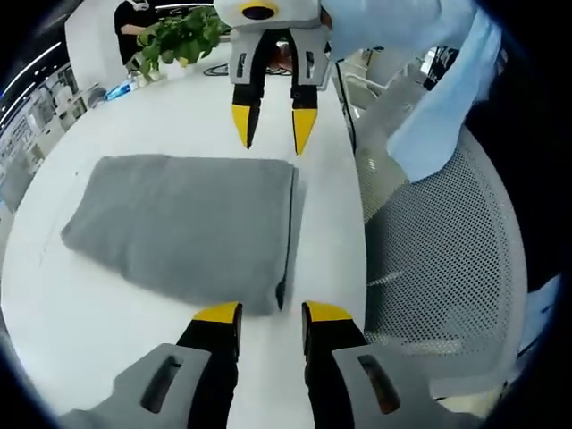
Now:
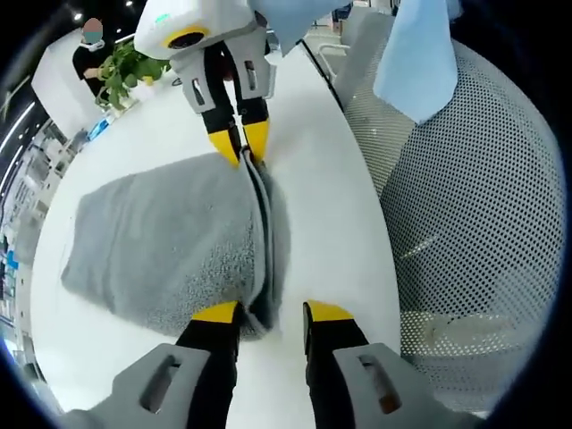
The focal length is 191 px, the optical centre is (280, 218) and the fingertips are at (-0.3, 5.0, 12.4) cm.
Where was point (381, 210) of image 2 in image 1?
[364, 240]
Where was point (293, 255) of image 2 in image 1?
[298, 259]
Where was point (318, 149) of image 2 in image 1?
[325, 174]
